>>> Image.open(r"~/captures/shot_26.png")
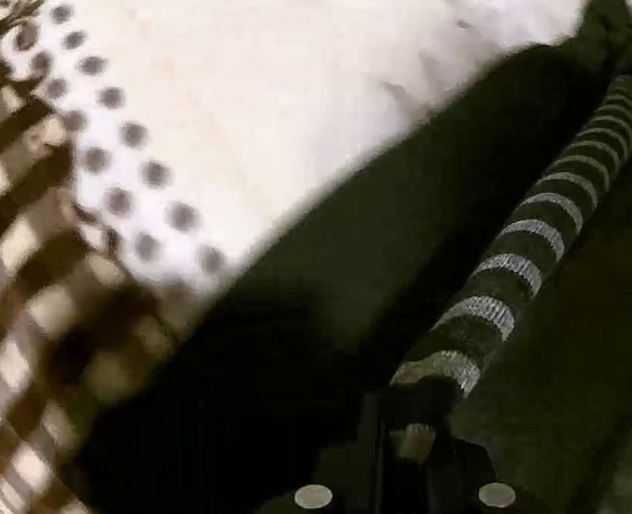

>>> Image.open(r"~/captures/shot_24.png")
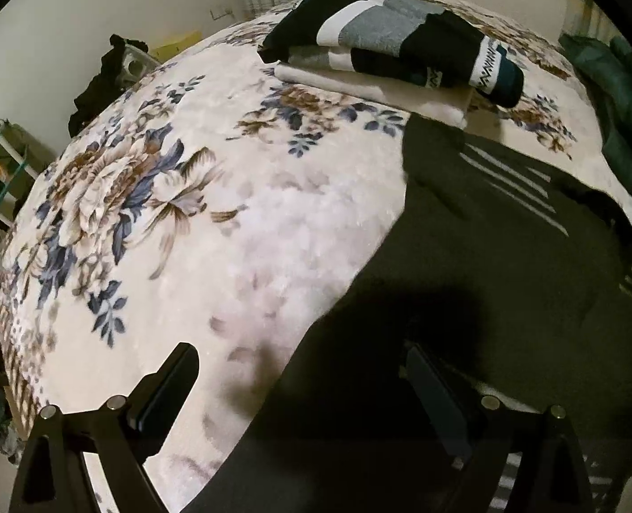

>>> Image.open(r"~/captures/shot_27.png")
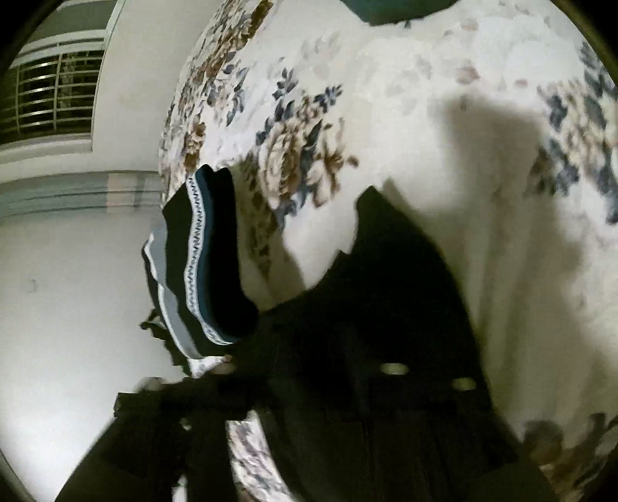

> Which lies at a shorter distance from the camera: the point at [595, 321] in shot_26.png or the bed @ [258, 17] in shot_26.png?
The bed @ [258, 17] in shot_26.png
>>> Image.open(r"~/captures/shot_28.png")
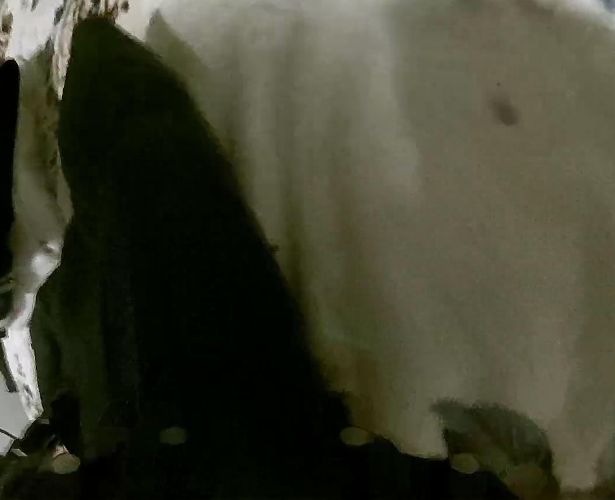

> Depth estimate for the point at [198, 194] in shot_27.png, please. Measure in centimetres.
Around 17.2 cm
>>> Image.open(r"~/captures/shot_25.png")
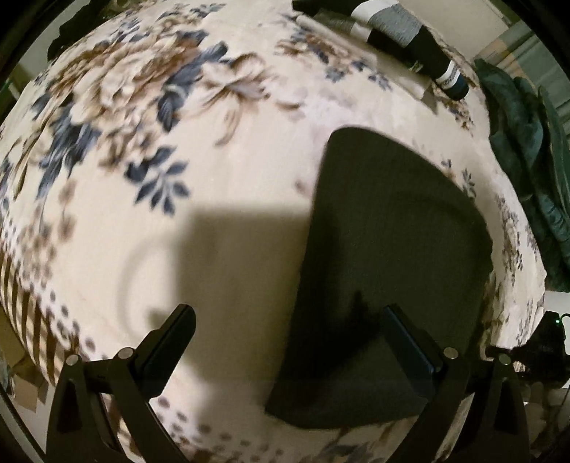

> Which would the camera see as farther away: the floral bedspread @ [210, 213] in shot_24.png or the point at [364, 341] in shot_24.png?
The floral bedspread @ [210, 213] in shot_24.png
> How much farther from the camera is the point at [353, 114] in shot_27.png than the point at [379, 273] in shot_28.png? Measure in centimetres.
3.5 cm
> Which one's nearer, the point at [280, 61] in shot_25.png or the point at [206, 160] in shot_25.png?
The point at [206, 160] in shot_25.png
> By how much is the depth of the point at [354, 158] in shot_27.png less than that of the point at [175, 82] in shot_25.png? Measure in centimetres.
4.2 cm
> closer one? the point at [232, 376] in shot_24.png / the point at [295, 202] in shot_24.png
The point at [232, 376] in shot_24.png
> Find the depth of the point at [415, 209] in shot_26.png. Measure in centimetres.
Around 20.4 cm
